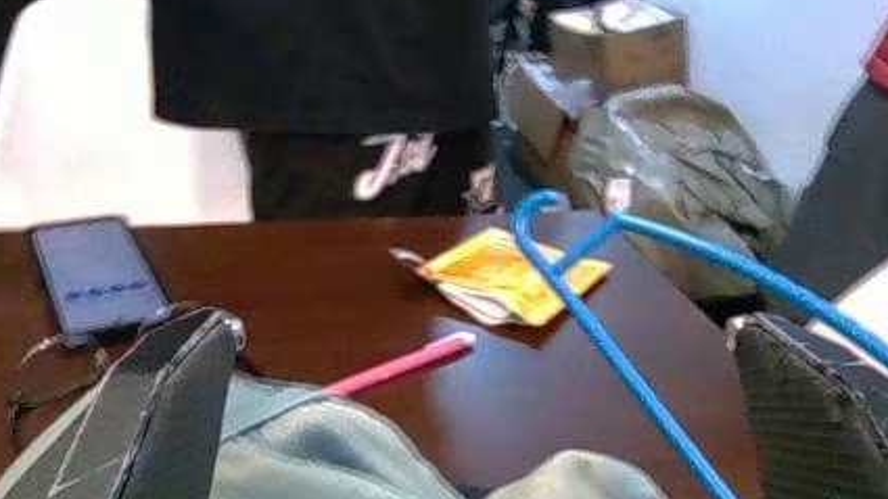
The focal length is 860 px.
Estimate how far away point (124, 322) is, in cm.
56.4
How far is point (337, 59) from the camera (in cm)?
83.9
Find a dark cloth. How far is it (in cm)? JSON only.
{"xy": [391, 172], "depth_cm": 86.9}
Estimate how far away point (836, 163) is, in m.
1.165
